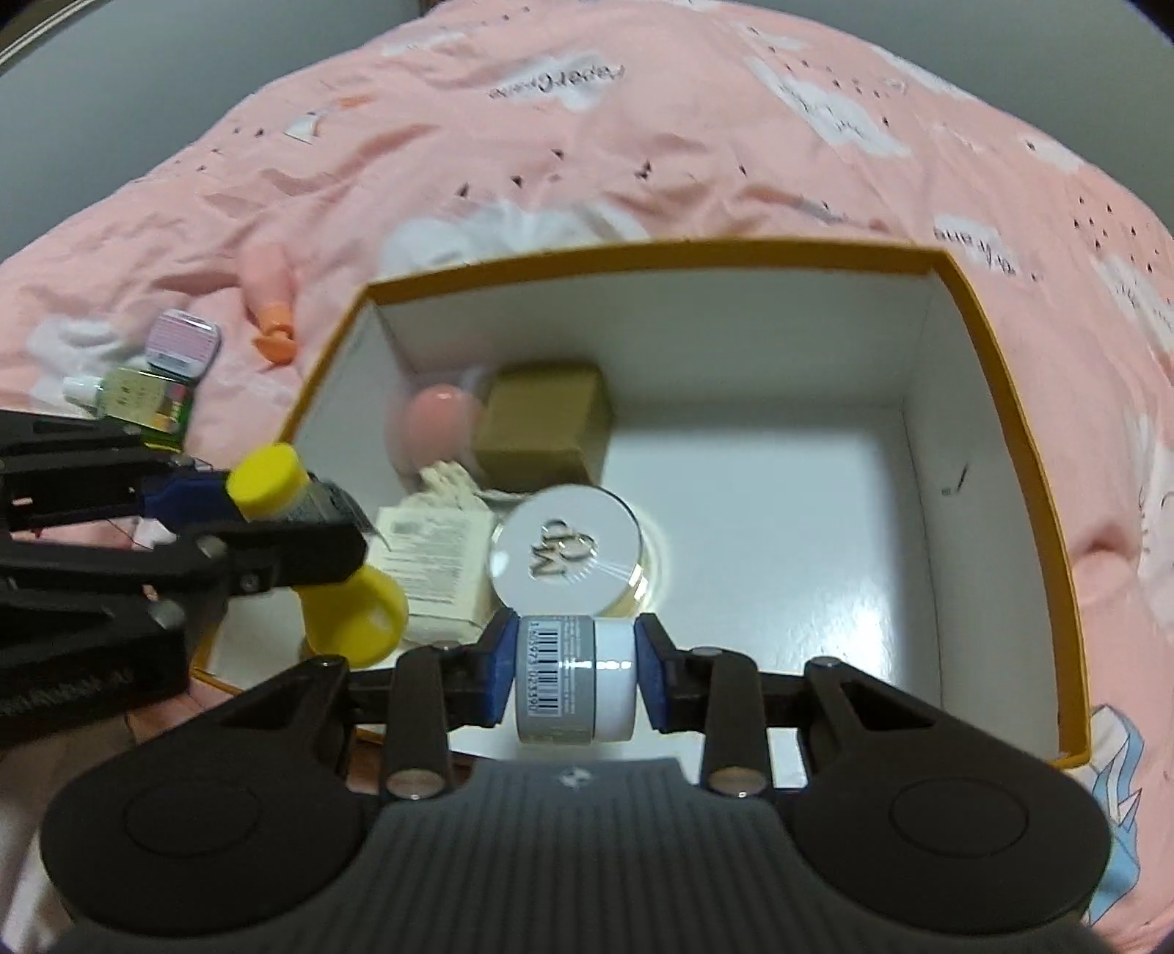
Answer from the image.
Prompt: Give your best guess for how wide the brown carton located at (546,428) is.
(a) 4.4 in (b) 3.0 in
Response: b

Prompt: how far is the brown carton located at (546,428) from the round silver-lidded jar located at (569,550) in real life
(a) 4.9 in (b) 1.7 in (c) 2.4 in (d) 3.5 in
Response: c

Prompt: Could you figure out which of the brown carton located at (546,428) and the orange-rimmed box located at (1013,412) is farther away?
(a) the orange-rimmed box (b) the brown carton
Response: b

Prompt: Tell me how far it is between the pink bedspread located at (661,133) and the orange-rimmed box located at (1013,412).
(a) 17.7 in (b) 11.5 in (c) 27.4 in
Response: a

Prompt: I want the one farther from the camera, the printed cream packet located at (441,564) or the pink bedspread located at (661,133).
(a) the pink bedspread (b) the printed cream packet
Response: a

